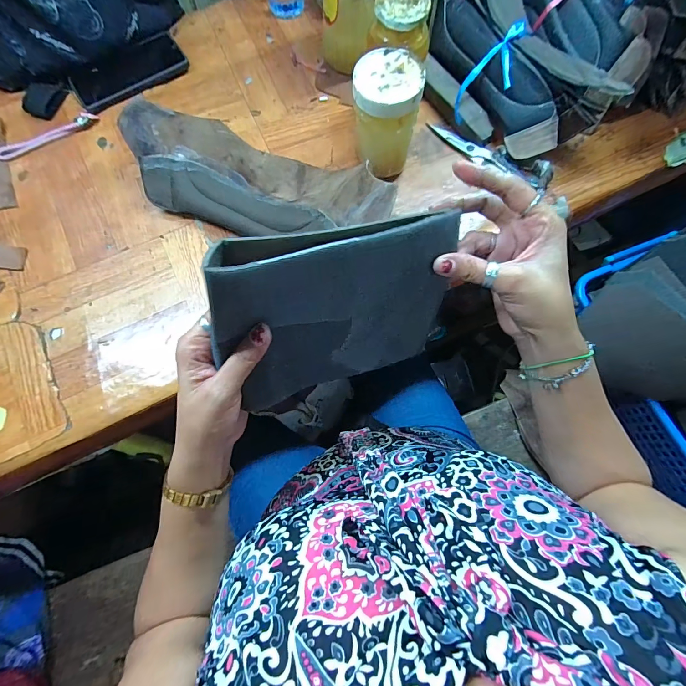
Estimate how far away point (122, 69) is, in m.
0.495
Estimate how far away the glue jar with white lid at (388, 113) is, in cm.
42.7
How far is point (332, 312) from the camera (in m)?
0.255
